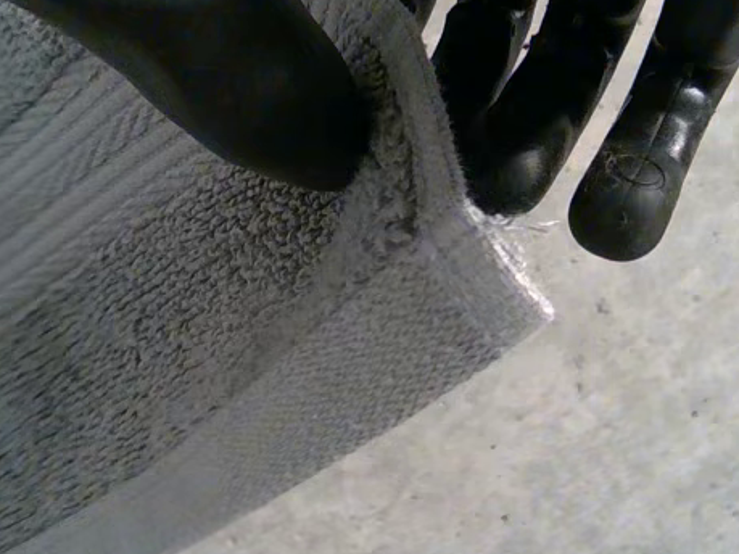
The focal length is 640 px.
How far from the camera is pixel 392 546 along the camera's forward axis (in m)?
0.61

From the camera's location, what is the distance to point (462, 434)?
61.6 centimetres

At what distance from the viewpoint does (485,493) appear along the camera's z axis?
617mm

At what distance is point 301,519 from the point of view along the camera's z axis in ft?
1.95

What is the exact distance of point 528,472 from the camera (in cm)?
62.0

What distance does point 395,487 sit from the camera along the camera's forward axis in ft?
2.00

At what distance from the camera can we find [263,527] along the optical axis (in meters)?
0.59
